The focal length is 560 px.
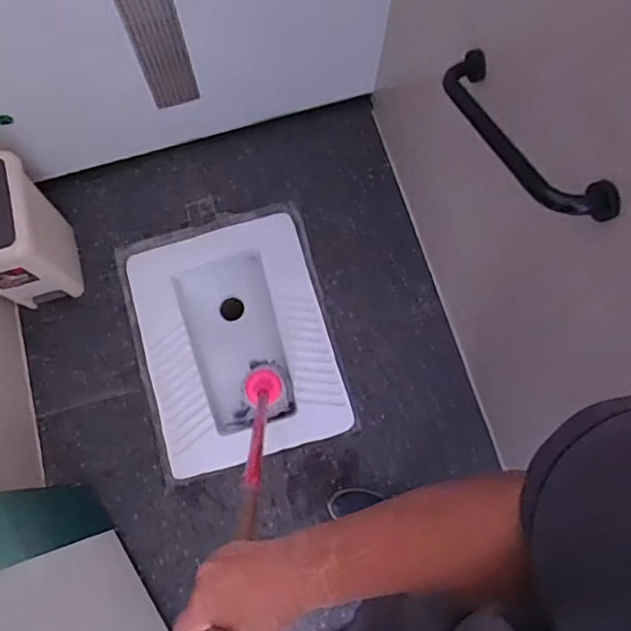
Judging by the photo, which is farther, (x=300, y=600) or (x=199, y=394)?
(x=199, y=394)

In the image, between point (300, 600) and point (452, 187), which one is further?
point (452, 187)

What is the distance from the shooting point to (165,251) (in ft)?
4.732

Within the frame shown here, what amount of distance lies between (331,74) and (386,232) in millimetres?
424

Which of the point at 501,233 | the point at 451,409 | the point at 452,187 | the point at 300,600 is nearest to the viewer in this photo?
the point at 300,600

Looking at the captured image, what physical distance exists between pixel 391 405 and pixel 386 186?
55.1 cm

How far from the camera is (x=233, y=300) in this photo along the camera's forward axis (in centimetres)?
152.9

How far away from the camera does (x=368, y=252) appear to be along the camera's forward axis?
1391mm

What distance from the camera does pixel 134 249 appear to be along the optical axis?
1.410 m

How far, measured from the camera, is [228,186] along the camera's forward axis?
1.443 m

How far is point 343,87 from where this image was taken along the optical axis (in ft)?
4.660

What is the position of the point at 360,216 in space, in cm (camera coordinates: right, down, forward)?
(11.1, -24.8, 141.6)

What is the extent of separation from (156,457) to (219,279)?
1.602 ft

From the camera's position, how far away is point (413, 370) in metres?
1.318

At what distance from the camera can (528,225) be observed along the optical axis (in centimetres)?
73.1

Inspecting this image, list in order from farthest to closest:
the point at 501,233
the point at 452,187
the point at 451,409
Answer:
the point at 451,409, the point at 452,187, the point at 501,233

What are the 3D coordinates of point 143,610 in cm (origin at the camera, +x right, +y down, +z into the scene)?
(-35.7, 61.2, 115.1)

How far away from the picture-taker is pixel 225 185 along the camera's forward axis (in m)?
1.442

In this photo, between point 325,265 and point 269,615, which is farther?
point 325,265

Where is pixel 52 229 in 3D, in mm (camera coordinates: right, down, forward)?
(-603, -198, 1259)

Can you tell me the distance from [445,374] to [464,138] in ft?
1.997

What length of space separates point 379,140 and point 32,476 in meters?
1.157

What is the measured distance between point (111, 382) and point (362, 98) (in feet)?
3.094
